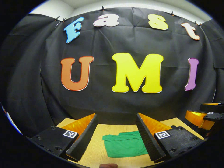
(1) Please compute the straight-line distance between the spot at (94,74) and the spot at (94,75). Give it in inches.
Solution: 0.5 in.
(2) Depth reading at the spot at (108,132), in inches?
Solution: 16.3 in.
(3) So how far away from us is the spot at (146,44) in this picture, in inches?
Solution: 14.0 in.
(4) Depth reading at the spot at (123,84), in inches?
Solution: 15.8 in.
